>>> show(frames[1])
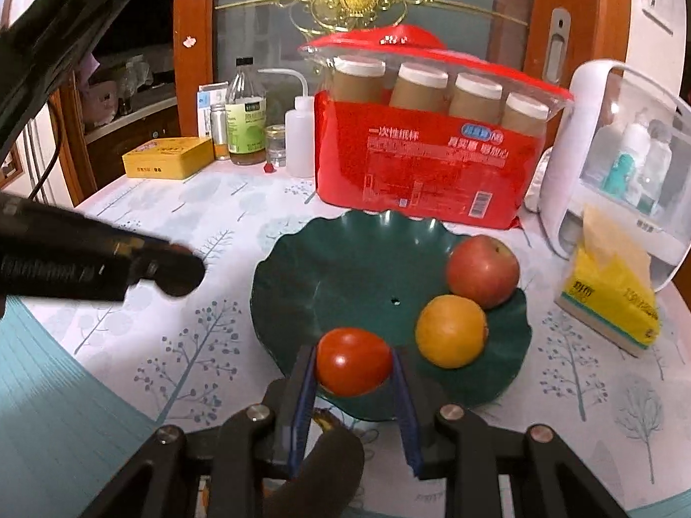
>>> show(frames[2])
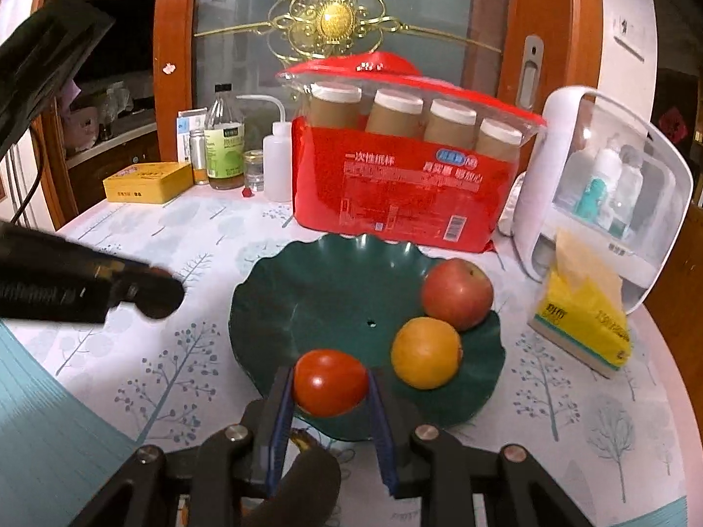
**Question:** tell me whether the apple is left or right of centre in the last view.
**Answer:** right

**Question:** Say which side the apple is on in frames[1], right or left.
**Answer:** right

